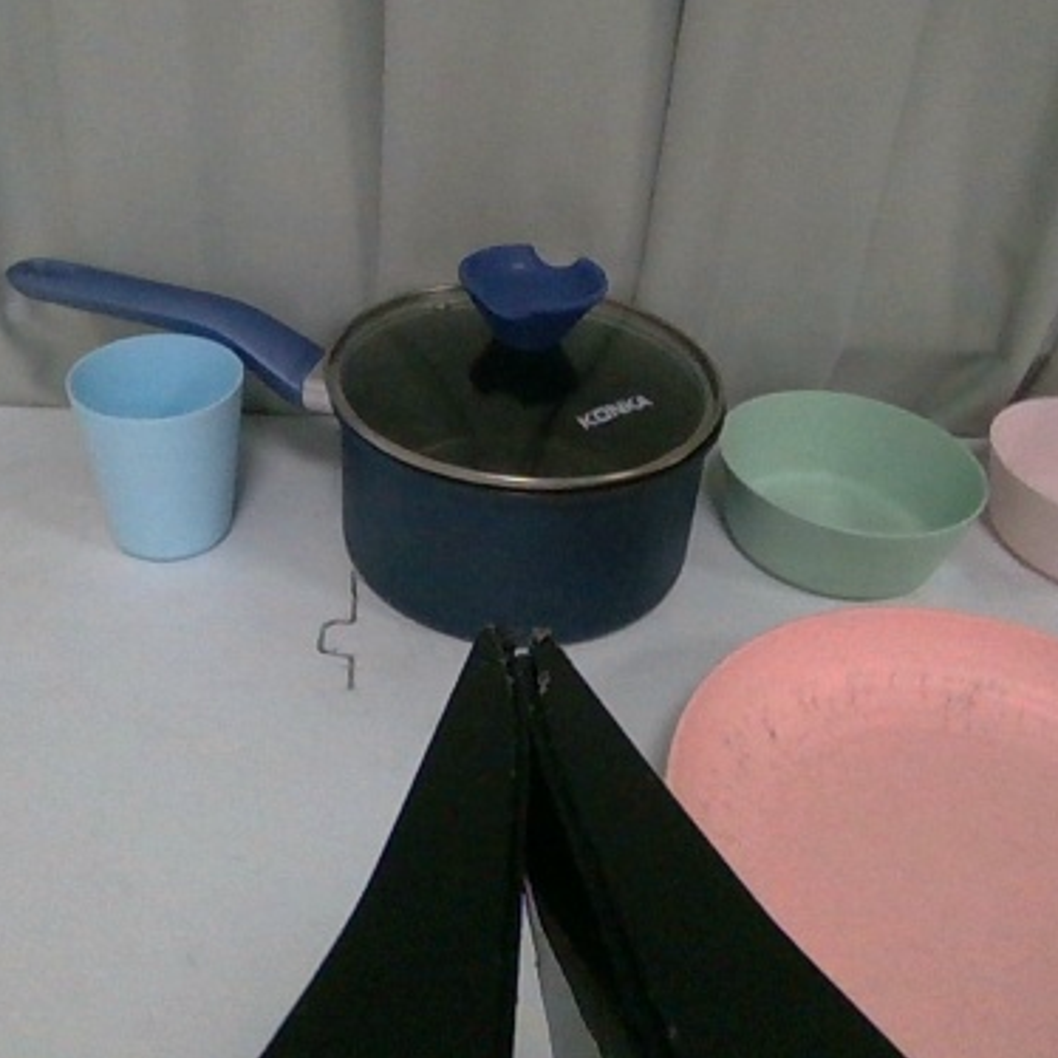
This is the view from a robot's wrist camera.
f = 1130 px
Q: Along the horizontal axis of the image, is the pink plate at pixel (1028, 850) left or right of the light blue cup? Return JSON.
A: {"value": "right"}
Q: The gripper's maximum opening is 10 cm. Is the light blue cup too wide to go between the fingers? Return JSON.
A: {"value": false}
Q: To get to the light blue cup, does the pink plate at pixel (1028, 850) need to travel up or down in the frame? Return JSON.
A: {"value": "up"}
